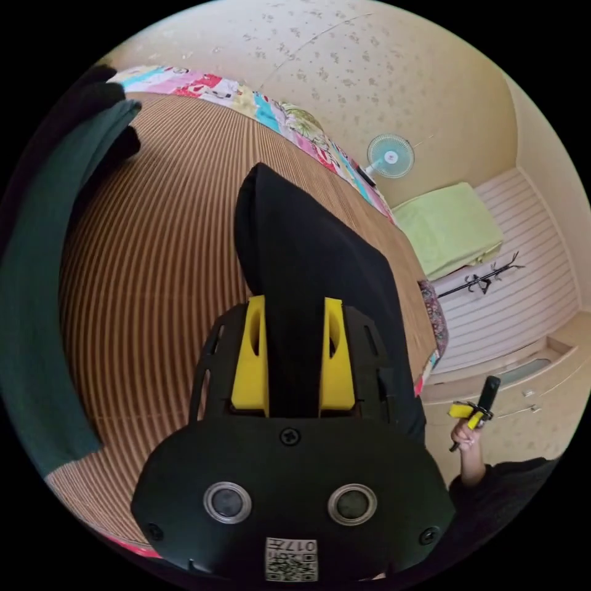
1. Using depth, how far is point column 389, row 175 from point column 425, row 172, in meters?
Around 1.036 meters
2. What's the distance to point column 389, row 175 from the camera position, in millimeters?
Around 1190 millimeters
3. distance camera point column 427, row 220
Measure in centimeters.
Around 187.7 centimeters
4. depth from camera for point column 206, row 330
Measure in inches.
Around 5.6 inches
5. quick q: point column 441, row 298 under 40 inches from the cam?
No
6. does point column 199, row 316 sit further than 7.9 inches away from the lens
No
